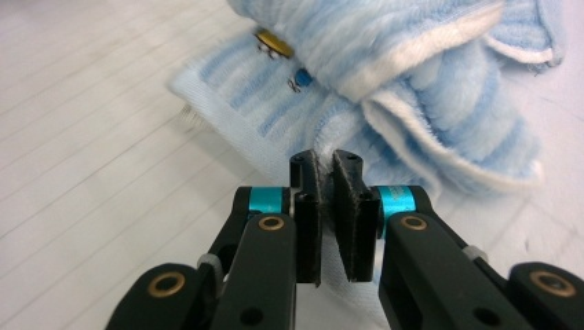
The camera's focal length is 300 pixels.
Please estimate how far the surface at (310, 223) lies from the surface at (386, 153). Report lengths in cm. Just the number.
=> 5.8
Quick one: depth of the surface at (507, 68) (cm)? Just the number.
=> 16.8
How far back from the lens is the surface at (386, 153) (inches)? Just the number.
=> 4.8
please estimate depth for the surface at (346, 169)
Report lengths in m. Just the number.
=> 0.088
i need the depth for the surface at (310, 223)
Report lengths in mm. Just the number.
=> 79
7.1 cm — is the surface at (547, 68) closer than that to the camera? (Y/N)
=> N
